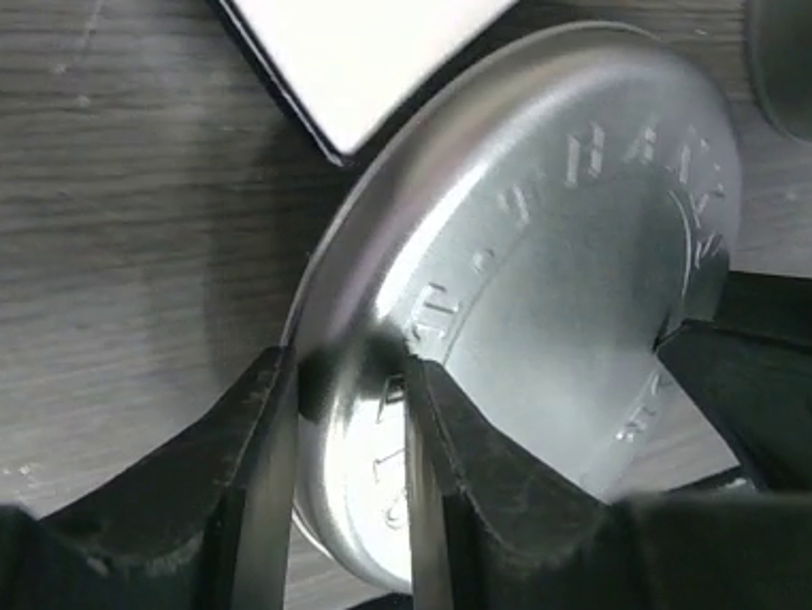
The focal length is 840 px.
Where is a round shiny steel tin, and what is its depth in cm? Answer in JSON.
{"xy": [546, 216], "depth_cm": 15.7}
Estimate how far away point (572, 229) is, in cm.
16.3
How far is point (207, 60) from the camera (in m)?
0.148
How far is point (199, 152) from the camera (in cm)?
15.5
